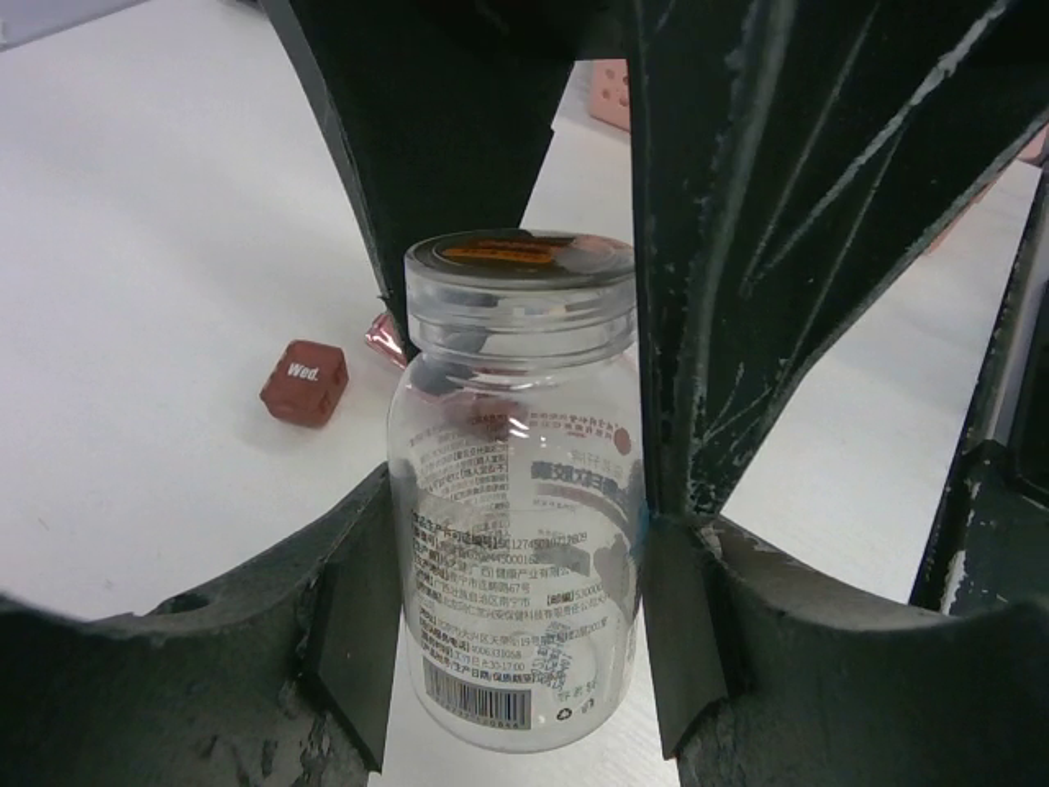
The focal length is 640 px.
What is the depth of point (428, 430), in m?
0.10
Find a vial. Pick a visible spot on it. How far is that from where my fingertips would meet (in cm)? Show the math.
Where the fingertips would meet: pixel (524, 475), depth ≈ 14.9 cm
Vial: pixel (518, 479), depth ≈ 10.0 cm
Forward = object depth - fingertip depth = 10.0 - 14.9 = -4.9 cm
Right of the fingertips ≈ 0.0 cm
Down from the fingertips ≈ -0.6 cm
Total distance = √(forward² + right² + down²) = √((-4.9)² + 0.0² + (-0.6)²) = 4.9 cm
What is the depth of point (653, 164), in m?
0.07
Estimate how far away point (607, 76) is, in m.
0.46
